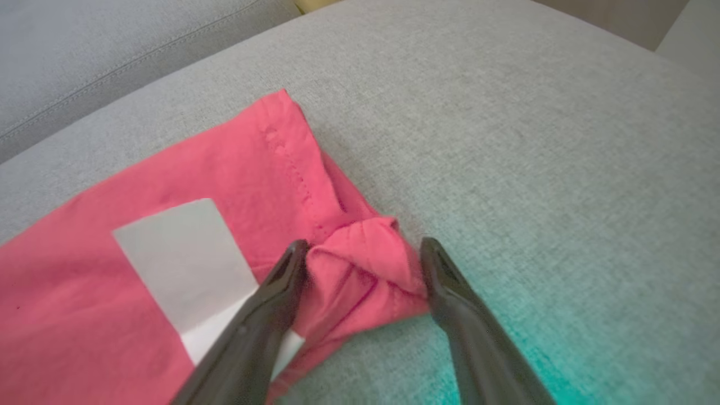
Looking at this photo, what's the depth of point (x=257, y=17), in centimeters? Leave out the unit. 37
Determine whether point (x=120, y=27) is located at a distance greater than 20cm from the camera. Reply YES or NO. YES
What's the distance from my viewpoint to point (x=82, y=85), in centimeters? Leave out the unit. 32
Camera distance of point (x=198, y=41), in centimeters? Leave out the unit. 35
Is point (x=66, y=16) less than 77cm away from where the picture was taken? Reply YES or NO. YES
